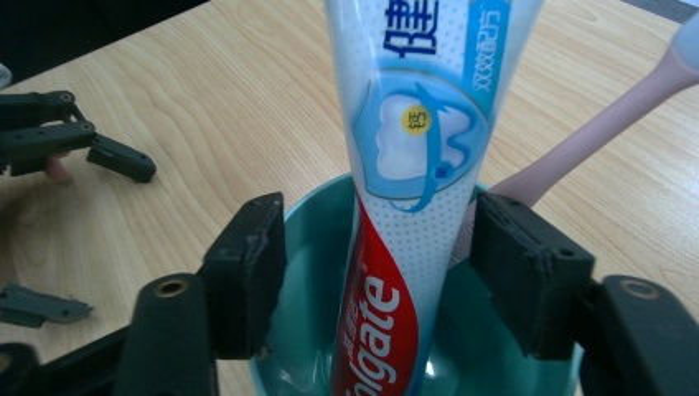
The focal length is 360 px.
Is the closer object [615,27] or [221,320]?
[221,320]

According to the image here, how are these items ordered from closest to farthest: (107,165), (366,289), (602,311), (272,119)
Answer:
(602,311)
(366,289)
(107,165)
(272,119)

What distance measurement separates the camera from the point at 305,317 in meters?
0.14

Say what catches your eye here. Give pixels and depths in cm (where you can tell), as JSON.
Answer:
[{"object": "pink toothbrush", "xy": [594, 124]}, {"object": "cup", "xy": [314, 248], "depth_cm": 13.1}]

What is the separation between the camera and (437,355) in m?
0.17

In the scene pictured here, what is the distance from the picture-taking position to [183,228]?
0.23 meters

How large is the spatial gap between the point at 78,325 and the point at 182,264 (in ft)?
0.21

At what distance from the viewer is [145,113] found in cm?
29.7

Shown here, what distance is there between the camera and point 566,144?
89mm

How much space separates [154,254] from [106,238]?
0.04 meters

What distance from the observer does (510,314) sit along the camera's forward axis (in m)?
0.08

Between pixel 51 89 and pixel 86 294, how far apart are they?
0.742ft

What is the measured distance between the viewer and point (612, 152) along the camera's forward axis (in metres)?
0.23

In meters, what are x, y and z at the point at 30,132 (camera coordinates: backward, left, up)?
(-0.204, 0.183, 0.037)

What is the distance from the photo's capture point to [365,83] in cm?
7.3

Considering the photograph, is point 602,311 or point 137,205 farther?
point 137,205

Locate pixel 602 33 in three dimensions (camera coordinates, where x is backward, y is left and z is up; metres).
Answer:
(-0.300, -0.214, 0.138)

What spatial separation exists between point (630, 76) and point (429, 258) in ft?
0.95
